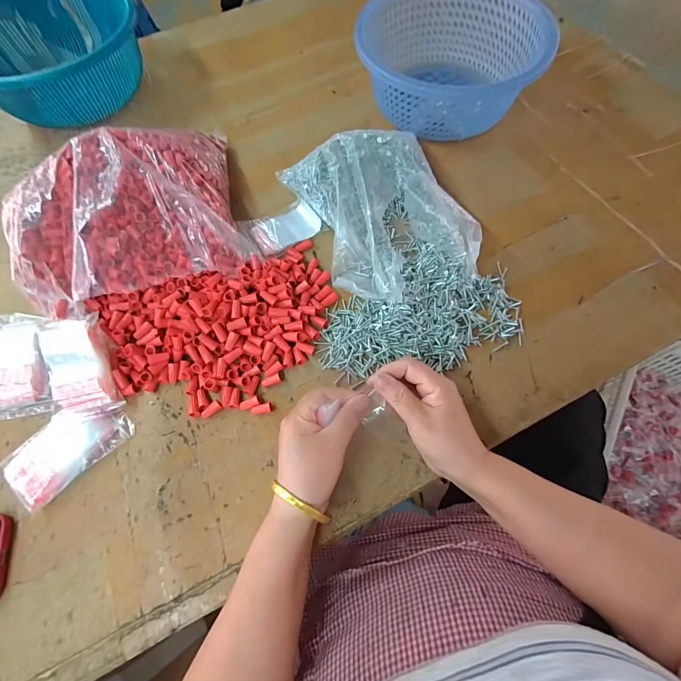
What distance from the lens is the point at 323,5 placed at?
26.91 inches

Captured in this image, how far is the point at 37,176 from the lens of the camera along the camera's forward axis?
42.6 cm

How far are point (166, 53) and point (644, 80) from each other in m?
0.828

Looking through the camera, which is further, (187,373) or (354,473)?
(187,373)

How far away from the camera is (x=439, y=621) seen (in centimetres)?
28.5

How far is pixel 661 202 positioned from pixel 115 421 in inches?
29.79

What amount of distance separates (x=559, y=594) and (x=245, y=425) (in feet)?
1.070

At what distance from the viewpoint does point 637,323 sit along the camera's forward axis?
0.426 m

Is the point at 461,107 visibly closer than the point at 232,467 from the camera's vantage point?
No

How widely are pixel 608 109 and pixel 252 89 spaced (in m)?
0.588

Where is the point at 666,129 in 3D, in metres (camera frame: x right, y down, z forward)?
(0.487, -0.316, 0.539)

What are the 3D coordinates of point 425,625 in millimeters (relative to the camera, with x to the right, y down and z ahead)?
(68, 227, 287)

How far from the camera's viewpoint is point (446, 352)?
0.413 m

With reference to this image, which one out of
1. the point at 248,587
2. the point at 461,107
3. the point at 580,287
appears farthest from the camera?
the point at 461,107

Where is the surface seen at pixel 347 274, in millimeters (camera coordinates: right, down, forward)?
(9, -86, 465)

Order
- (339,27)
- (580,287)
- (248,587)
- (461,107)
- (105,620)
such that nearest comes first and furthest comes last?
(248,587)
(105,620)
(580,287)
(461,107)
(339,27)

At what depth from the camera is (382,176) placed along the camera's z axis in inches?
19.26

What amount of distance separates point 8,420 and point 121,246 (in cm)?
23.0

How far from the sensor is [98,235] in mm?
427

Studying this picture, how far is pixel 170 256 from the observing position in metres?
0.445

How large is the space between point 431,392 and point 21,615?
432 millimetres

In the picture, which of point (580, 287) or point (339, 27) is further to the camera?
point (339, 27)

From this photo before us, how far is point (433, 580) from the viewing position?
1.034 ft
